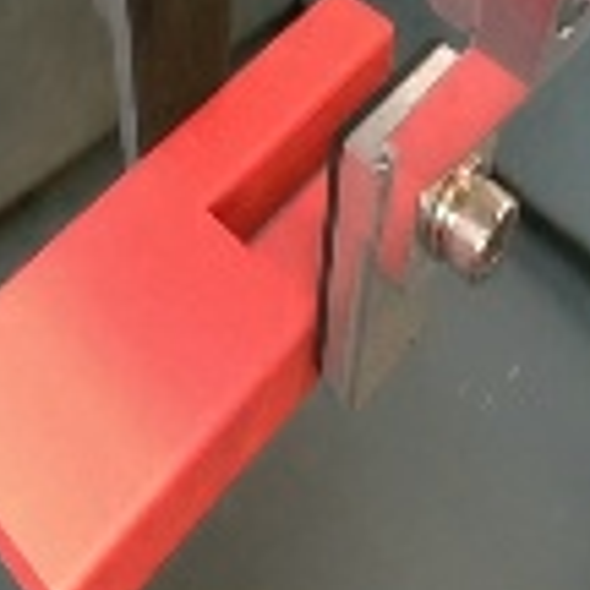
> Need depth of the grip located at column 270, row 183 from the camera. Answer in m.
0.149 m or so.
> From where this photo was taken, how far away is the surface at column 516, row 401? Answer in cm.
Estimated at 25.7 cm.
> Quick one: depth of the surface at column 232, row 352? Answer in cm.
It's 12.4 cm away.
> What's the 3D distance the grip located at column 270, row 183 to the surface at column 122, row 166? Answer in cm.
Roughly 14.7 cm in a straight line.
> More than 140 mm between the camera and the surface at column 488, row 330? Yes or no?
Yes
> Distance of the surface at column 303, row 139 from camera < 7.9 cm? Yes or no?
No
